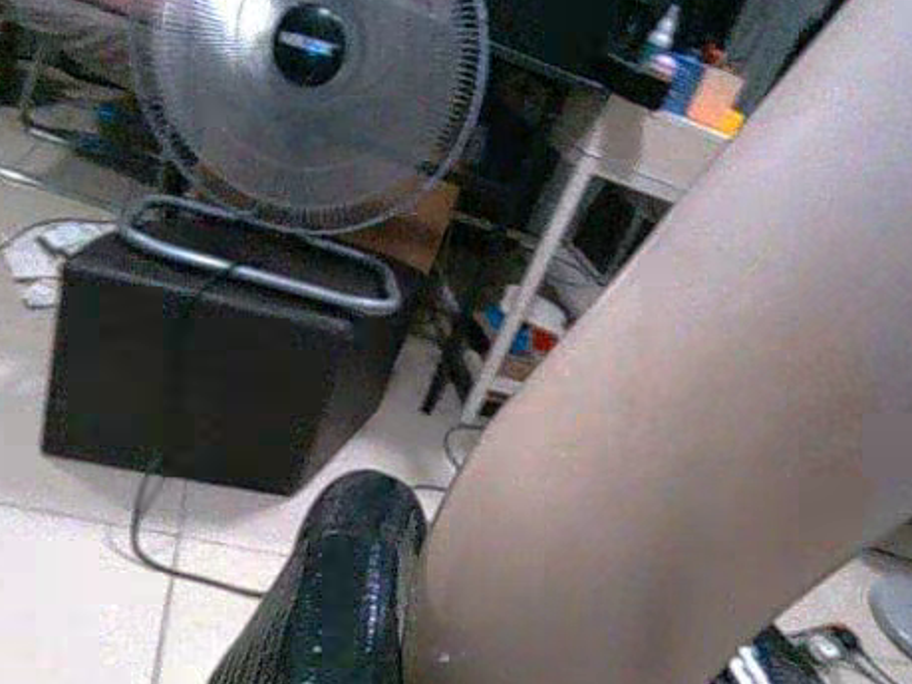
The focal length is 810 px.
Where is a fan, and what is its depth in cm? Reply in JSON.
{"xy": [308, 96], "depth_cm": 96.4}
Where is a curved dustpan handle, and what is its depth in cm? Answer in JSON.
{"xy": [384, 305], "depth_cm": 108.9}
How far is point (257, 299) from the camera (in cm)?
101.5
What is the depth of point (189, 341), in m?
1.009
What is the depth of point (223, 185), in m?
1.042
